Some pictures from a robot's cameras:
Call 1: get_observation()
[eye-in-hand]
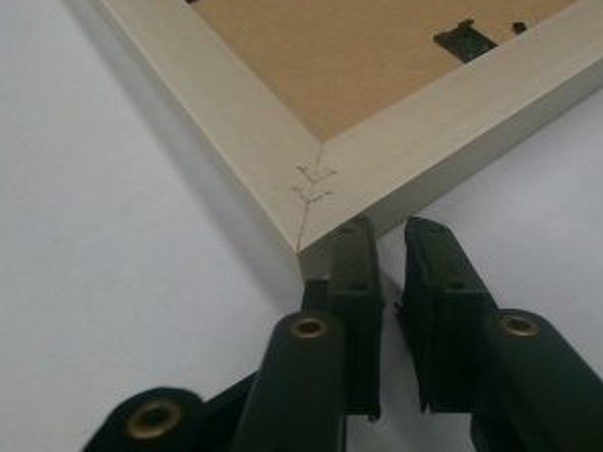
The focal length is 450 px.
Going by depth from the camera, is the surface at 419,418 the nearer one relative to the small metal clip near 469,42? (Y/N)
Y
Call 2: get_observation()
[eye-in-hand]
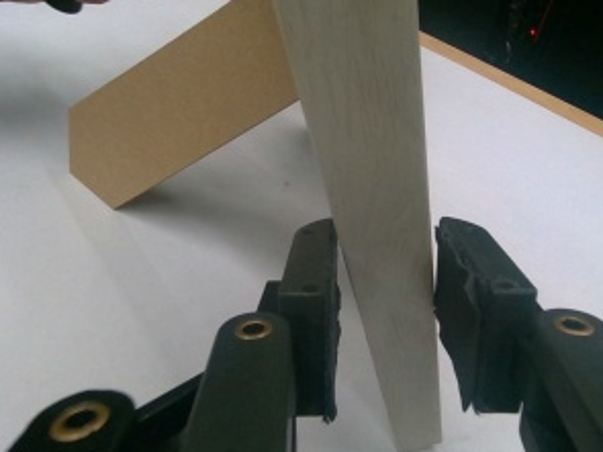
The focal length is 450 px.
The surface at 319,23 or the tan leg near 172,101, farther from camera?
The tan leg near 172,101 is the more distant one.
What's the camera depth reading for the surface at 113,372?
Looks like 7.5 inches.
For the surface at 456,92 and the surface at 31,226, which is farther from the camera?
The surface at 456,92, I'd say.
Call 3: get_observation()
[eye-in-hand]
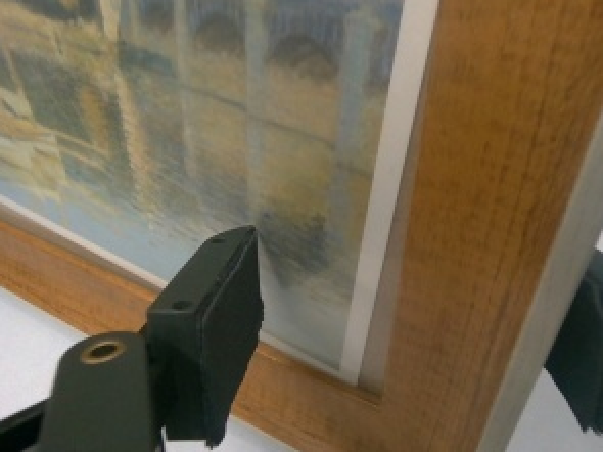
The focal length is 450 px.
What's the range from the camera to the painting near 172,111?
About 3.6 inches from the camera.
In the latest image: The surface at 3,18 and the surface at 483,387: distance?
They're about 4.9 inches apart.
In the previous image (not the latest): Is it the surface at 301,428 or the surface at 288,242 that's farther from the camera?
The more distant is the surface at 288,242.
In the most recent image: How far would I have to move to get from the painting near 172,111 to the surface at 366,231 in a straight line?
Around 1.8 inches.
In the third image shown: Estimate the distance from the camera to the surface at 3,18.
Depth: 4.2 inches.
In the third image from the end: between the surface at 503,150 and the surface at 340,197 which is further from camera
It would be the surface at 503,150.
